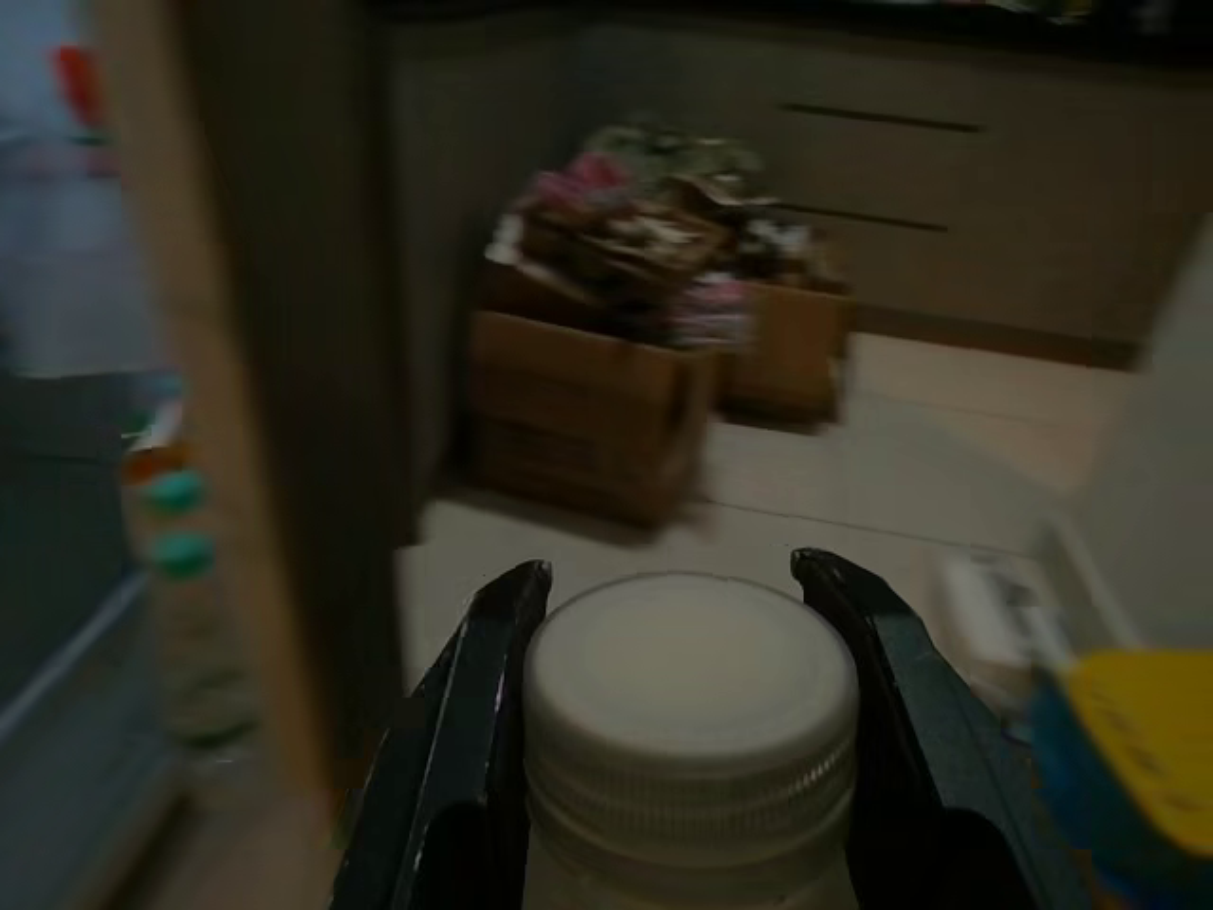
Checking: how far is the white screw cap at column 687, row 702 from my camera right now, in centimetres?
7.3
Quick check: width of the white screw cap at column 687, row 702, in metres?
0.031
